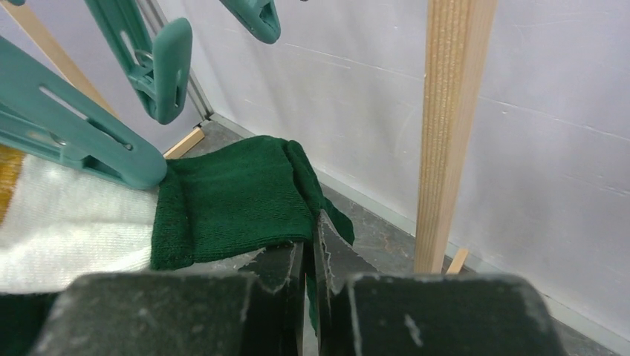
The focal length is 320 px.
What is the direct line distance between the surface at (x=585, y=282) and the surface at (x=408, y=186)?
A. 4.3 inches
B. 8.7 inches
B
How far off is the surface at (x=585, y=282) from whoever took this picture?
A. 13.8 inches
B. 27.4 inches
A
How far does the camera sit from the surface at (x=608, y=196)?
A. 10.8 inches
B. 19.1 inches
A
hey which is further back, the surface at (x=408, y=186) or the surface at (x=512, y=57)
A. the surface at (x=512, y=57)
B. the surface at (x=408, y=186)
B
